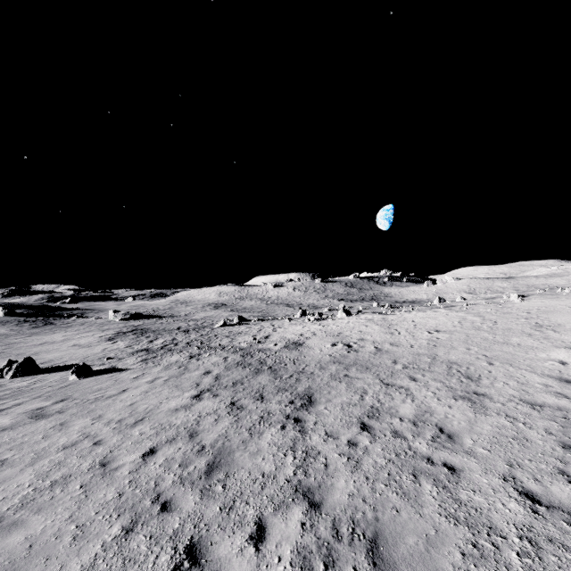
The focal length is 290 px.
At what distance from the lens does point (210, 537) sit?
15.7 feet

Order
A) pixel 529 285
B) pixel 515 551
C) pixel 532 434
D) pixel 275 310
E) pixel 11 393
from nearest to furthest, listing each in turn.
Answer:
pixel 515 551 < pixel 532 434 < pixel 11 393 < pixel 275 310 < pixel 529 285

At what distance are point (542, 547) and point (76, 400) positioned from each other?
1521cm

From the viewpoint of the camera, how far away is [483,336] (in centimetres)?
1497

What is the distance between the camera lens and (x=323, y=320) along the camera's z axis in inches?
1297

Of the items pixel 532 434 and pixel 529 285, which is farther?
pixel 529 285

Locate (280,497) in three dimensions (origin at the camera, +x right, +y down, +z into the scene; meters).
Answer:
(-0.10, 4.13, 5.56)

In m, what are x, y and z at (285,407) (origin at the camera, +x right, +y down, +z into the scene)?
(0.02, 4.13, 9.67)

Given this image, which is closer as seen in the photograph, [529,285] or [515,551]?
[515,551]

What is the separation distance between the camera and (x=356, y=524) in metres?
4.82

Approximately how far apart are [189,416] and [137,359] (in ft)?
43.9

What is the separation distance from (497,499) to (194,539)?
17.5 ft

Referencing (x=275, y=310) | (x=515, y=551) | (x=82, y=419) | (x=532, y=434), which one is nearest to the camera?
(x=515, y=551)

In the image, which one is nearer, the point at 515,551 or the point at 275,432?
the point at 515,551

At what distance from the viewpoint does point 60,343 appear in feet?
108

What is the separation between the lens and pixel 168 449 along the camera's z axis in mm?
7605

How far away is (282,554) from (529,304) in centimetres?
2245

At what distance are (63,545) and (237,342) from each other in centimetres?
1940

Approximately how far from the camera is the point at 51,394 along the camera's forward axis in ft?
44.7

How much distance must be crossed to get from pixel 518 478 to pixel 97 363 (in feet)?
78.2

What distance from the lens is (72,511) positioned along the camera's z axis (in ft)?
18.4

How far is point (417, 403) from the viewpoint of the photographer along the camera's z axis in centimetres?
898

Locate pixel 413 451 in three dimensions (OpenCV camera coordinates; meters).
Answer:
(3.00, 3.88, 6.69)
